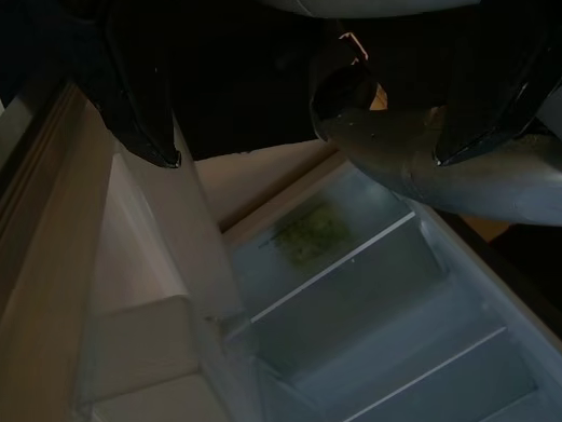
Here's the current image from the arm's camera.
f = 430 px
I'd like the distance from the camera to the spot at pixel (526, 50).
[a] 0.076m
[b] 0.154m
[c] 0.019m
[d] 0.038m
a

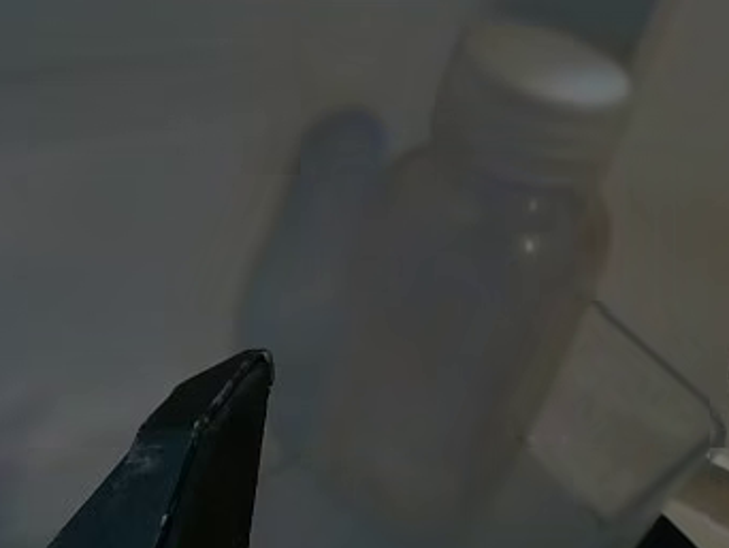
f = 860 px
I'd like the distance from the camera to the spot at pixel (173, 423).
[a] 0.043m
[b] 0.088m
b

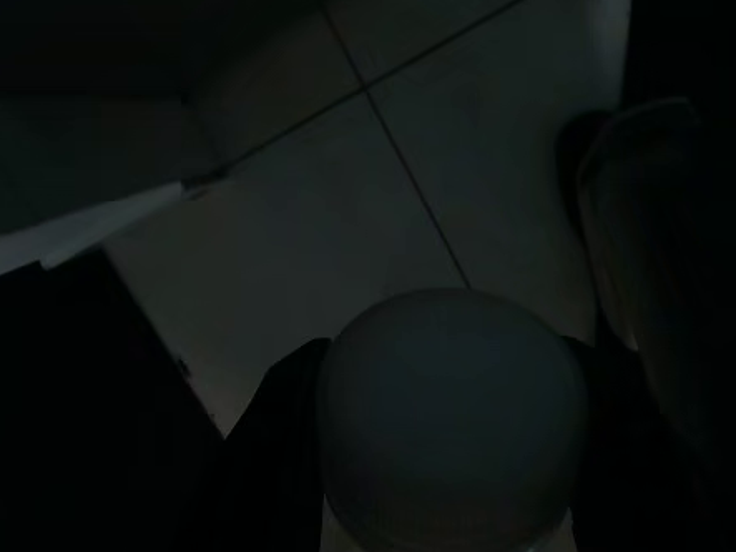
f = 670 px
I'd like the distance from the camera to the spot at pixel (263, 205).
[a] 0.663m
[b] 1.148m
a

